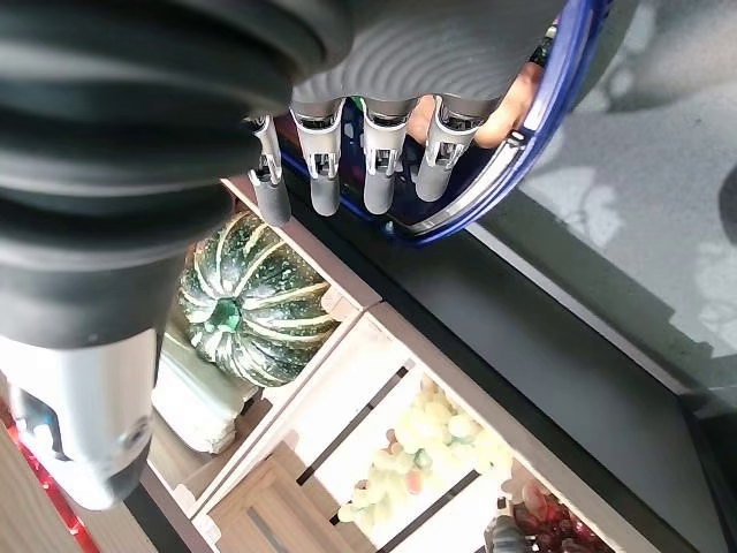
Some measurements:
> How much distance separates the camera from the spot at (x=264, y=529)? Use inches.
The spot at (x=264, y=529) sits about 20.3 inches away.
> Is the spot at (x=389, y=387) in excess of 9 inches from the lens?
yes
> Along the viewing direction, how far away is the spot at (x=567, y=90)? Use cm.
Estimated at 25.3 centimeters.
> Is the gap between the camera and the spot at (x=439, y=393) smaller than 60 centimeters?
yes
